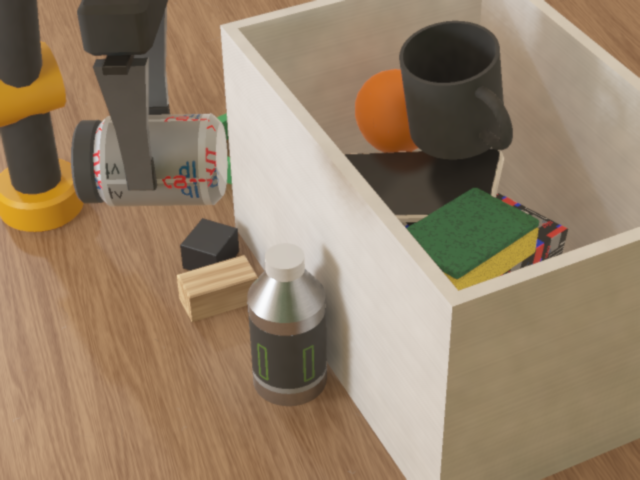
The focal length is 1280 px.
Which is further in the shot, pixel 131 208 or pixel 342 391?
pixel 131 208

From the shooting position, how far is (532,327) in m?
0.86

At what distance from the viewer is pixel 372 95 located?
1096mm

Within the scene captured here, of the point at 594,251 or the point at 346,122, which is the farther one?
the point at 346,122

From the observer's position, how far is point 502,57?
1.16m

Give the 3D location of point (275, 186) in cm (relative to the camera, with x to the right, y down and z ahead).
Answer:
(-3.7, -4.4, 106.2)

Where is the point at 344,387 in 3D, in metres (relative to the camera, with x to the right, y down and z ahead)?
(0.020, 0.121, 1.053)

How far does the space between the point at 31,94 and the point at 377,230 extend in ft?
1.30

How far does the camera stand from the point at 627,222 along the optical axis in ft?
3.46

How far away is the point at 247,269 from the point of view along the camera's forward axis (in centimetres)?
112.0

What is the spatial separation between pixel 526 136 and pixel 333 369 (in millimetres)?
285

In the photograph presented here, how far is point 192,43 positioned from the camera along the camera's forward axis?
1460mm

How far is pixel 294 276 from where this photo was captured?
0.97m

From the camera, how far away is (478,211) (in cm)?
98.8

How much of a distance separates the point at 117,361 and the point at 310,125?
0.28m

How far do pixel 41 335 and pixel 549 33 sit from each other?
0.50 metres
